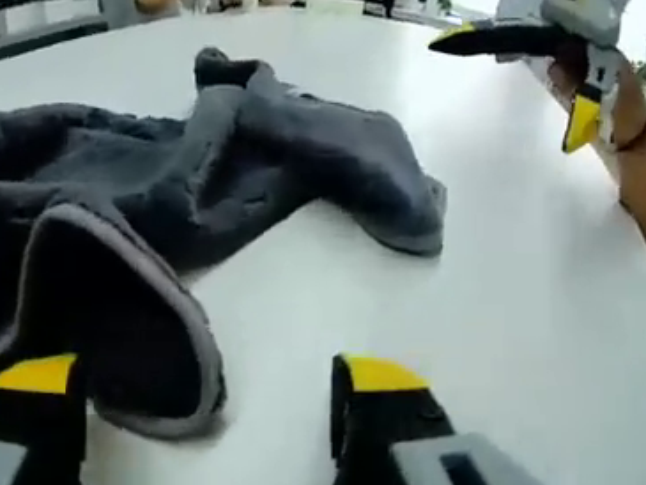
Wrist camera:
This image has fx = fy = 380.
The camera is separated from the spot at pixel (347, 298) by 192 millimetres.
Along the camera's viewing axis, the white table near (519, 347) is 176 millimetres out.
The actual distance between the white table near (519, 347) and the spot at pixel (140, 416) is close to 181 millimetres.
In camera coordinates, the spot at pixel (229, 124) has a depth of 229 millimetres.
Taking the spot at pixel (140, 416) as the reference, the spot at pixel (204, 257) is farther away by 74 millimetres.
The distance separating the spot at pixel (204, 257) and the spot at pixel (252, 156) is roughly 84 millimetres.
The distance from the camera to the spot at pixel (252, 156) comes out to 240 millimetres.
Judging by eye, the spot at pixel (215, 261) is 196 millimetres from the camera.
